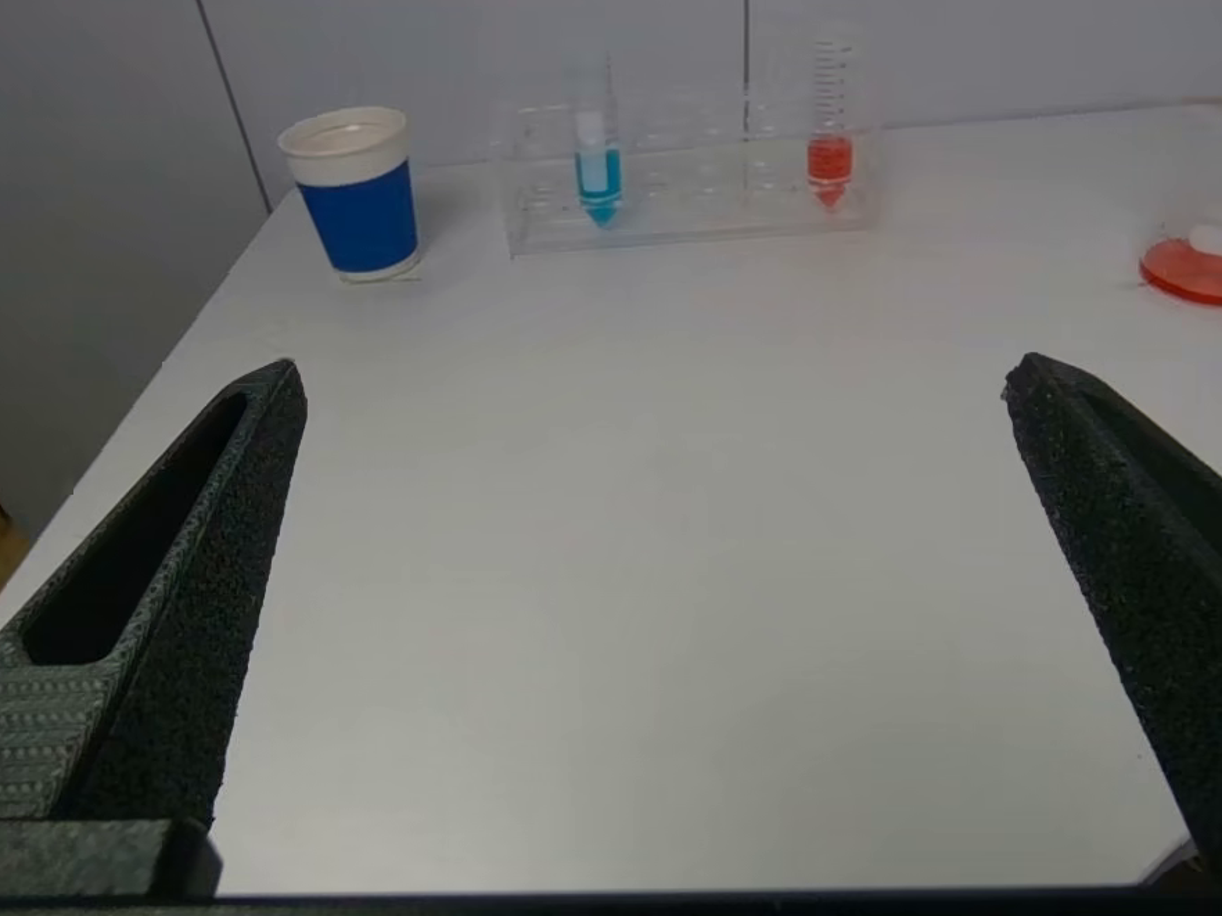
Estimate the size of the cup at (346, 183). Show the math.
True size ≈ 11.2 cm
Endpoints: (340, 110), (356, 282)
Apparent size = √((356 − 340)² + (282 − 110)²) = 173 px
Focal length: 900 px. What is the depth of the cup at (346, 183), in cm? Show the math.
Depth = focal length × true size / apparent size = 900 × 11.2 / 173 = 58.3 cm
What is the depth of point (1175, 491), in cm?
9.3
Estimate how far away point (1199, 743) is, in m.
0.082
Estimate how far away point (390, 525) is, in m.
0.404
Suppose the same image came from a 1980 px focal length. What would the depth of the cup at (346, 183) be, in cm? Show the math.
Depth = focal length × true size / apparent size = 1980 × 11.2 / 173 = 128.2 cm
